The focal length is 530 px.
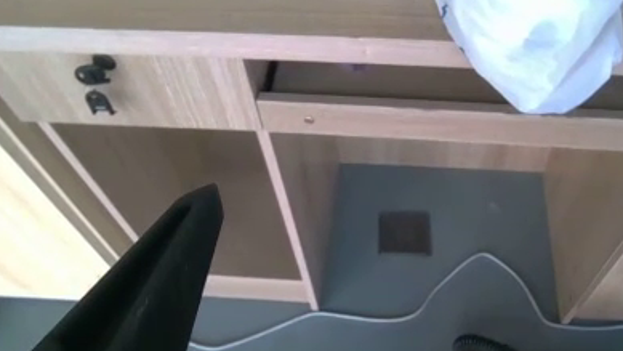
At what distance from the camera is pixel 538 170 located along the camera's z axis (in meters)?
1.127

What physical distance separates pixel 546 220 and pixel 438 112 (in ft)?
2.152

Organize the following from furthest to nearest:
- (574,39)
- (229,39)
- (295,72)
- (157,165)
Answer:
(157,165)
(295,72)
(229,39)
(574,39)

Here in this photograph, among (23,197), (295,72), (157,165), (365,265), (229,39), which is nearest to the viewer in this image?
(229,39)

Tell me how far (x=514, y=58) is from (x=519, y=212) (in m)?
0.782

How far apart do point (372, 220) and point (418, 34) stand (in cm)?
68.6

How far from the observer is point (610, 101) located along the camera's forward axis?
20.00 inches

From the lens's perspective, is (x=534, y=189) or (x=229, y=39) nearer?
(x=229, y=39)

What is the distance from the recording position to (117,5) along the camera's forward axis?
0.512 m

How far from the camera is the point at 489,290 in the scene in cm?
97.7

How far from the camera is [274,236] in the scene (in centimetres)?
98.0

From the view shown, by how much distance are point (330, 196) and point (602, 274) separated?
0.527 meters

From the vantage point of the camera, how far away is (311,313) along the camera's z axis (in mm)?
1002

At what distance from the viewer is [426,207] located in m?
1.103

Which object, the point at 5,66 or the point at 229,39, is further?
the point at 5,66

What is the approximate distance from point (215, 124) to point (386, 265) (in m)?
0.566

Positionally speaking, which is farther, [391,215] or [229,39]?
[391,215]

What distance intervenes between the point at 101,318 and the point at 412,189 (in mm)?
1072

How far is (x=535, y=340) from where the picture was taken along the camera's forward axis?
91.0 centimetres

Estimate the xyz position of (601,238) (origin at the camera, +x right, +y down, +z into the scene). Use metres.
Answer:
(0.440, 0.094, 0.752)

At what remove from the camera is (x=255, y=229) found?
3.253 ft

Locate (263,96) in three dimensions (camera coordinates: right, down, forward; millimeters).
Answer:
(-47, -79, 554)

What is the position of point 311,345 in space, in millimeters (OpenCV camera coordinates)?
(0, 316, 965)
